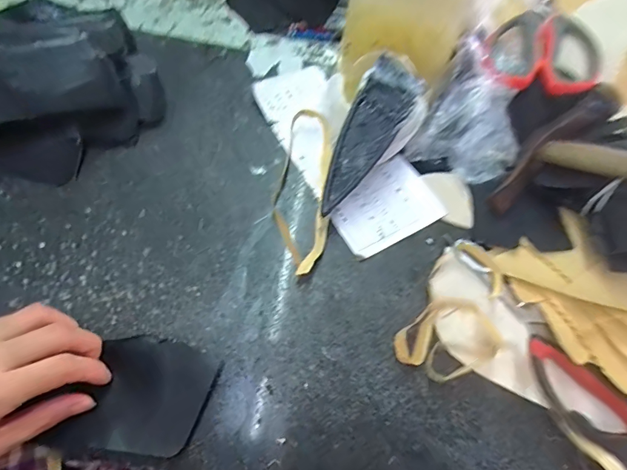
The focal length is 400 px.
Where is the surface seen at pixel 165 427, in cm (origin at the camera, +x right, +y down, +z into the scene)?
(-10.0, 13.0, 26.8)

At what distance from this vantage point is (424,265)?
1.087ft

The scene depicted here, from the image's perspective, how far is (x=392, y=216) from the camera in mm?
350

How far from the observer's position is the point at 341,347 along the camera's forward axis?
0.30 meters

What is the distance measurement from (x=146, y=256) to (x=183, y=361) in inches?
3.62

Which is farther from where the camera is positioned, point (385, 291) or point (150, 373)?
point (385, 291)

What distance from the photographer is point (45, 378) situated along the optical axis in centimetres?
23.1

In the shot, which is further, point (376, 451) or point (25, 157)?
point (25, 157)

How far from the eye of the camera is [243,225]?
0.34 m

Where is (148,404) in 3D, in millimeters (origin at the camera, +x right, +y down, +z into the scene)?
(-114, 117, 274)

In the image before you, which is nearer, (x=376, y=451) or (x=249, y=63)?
(x=376, y=451)

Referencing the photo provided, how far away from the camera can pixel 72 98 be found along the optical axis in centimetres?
33.7

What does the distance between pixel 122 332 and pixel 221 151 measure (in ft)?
0.58

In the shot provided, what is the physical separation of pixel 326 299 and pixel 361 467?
0.12 meters

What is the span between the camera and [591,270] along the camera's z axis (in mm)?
311

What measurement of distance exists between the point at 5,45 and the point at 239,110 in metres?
0.20

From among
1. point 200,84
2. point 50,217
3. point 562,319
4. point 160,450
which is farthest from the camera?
point 200,84

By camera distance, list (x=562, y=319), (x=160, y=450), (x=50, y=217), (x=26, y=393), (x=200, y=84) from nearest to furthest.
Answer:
(x=26, y=393) → (x=160, y=450) → (x=562, y=319) → (x=50, y=217) → (x=200, y=84)

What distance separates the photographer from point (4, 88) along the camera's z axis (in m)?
0.33

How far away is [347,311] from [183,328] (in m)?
0.13

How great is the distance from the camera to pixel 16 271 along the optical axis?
0.31 m

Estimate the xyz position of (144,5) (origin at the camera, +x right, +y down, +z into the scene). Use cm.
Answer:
(-21.3, -28.9, 49.8)

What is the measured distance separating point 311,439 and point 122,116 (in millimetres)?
315
